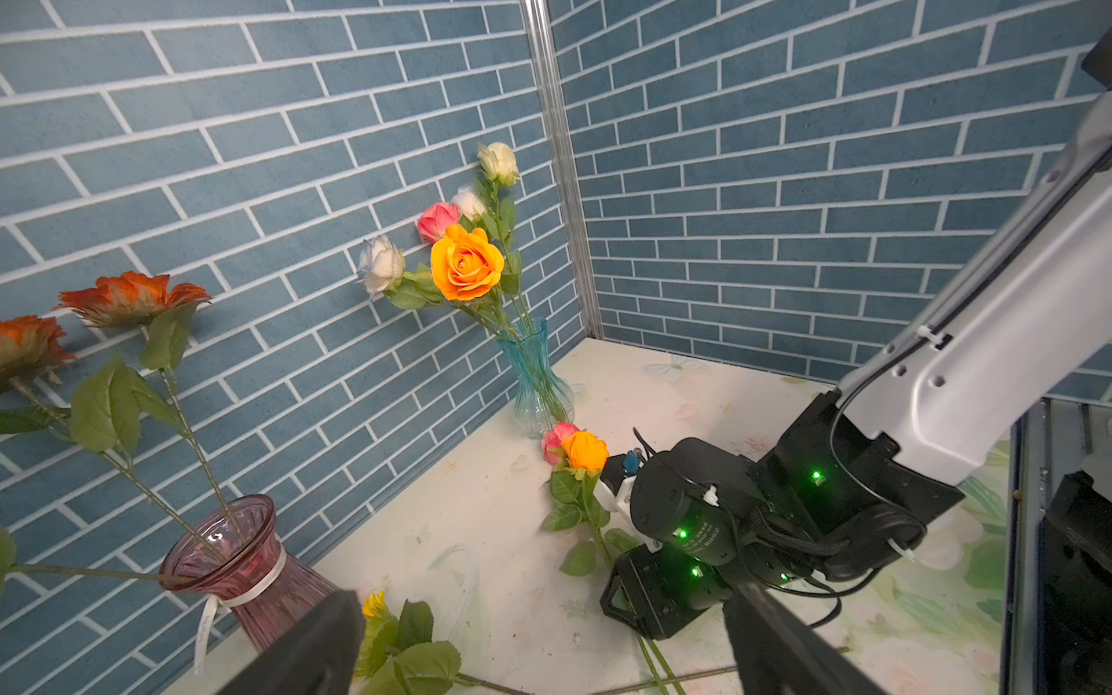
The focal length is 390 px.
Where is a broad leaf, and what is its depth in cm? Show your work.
Pixel: (171, 326)
Edges: (157, 369), (176, 307)
Size in the image = √((176 − 157)² + (369 − 307)²) = 65 px
Actual size ≈ 5.9 cm
Distance from the camera = focal length × actual size ÷ size in the image = 390 × 5.9 ÷ 65 = 35.4 cm
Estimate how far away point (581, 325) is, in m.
0.988
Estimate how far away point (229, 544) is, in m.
0.397
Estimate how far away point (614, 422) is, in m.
0.685
